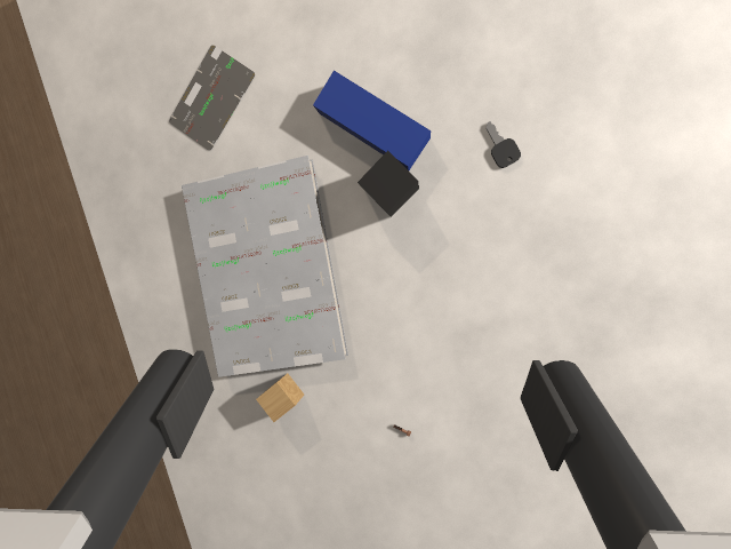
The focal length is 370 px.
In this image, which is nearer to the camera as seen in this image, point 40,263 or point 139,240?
point 139,240

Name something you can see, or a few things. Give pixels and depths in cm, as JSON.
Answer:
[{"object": "block", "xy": [390, 183], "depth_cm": 29.7}, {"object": "book", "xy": [265, 268], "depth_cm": 34.0}, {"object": "key", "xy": [503, 148], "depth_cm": 31.3}, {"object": "card", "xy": [211, 97], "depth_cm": 35.4}]

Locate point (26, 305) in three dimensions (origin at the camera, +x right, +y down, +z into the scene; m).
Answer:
(-1.418, 0.132, 1.531)

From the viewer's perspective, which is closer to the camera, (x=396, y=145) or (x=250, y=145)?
(x=396, y=145)

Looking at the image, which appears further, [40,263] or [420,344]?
[40,263]

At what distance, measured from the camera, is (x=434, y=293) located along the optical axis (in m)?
0.332

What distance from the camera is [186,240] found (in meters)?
0.367

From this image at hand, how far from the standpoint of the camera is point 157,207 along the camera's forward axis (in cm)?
37.0

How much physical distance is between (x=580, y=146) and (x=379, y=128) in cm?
16.9

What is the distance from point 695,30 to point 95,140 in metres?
0.549

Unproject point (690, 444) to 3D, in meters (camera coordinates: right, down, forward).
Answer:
(0.271, 0.142, 0.305)

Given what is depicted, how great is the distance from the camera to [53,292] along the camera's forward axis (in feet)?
4.946

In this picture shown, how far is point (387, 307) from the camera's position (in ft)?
1.112

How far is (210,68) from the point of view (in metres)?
0.353

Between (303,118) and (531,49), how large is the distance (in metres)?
0.206

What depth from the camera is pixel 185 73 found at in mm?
358

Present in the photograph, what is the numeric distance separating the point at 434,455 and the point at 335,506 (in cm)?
11.2

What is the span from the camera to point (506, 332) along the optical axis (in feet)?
1.062
